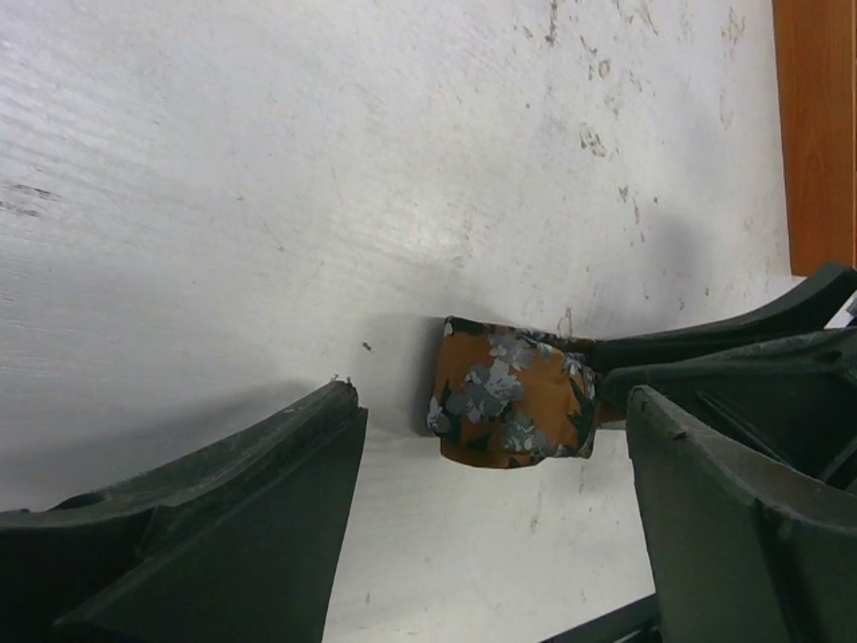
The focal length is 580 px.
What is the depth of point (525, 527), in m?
0.251
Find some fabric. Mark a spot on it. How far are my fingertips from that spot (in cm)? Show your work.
Where the fingertips would meet: pixel (490, 394), depth ≈ 14.9 cm
Fabric: pixel (512, 411), depth ≈ 17.2 cm
Ahead = object depth − fingertip depth = 17.2 − 14.9 = 2.3 cm
Right of the fingertips ≈ 0.6 cm
Down from the fingertips ≈ 0.8 cm
Straight-line distance = √(ahead² + right² + down²) = √(2.3² + 0.6² + 0.8²) = 2.5 cm
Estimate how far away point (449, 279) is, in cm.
19.7
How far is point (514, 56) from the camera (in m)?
0.207
